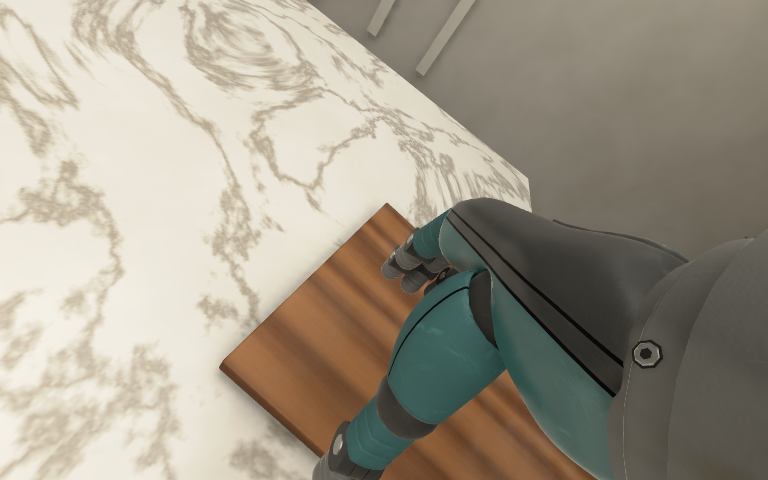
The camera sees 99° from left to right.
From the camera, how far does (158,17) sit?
18.38 inches

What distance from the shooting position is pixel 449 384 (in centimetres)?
8.9

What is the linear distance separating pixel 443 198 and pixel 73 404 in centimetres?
53.3

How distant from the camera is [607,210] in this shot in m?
1.79

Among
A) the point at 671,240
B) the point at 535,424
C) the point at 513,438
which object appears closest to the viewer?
the point at 513,438

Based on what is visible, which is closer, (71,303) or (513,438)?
(71,303)

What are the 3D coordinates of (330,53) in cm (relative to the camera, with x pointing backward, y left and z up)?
(-69.8, 11.3, 39.5)

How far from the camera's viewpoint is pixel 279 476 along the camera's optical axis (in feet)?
0.80

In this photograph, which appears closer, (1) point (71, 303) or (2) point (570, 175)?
(1) point (71, 303)

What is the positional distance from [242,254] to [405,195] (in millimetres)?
293

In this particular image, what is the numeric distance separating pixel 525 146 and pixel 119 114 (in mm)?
1719

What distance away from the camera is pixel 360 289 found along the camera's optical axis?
361 mm

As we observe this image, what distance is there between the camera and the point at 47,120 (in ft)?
0.99

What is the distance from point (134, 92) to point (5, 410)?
0.33m

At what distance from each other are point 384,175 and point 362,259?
206 mm

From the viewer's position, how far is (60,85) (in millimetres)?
329

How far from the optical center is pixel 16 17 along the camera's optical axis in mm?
345

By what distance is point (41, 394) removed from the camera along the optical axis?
0.672 ft

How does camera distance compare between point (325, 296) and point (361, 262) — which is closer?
point (325, 296)

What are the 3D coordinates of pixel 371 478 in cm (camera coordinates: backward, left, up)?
(-11.8, 0.4, -8.6)

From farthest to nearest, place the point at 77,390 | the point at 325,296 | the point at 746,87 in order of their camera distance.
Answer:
the point at 746,87 → the point at 325,296 → the point at 77,390

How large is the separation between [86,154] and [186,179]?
0.264 ft

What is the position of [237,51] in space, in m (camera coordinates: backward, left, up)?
(-0.522, 0.232, 0.299)
